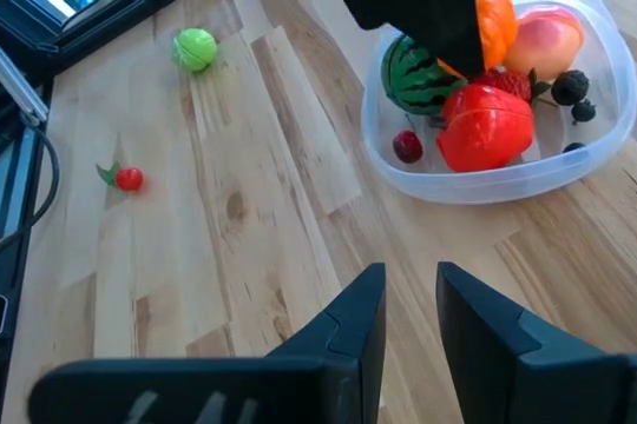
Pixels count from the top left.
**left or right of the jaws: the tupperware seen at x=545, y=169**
Easy: right.

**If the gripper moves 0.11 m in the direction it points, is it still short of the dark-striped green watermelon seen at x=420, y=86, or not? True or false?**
true

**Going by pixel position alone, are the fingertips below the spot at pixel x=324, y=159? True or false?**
True.

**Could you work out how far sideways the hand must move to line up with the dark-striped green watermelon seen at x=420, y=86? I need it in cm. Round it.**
For the dark-striped green watermelon seen at x=420, y=86: 2 cm right.

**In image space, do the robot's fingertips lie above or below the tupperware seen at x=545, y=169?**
In the picture, the robot's fingertips are below the tupperware seen at x=545, y=169.

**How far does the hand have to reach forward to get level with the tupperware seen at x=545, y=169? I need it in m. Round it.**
Estimated 0.14 m.

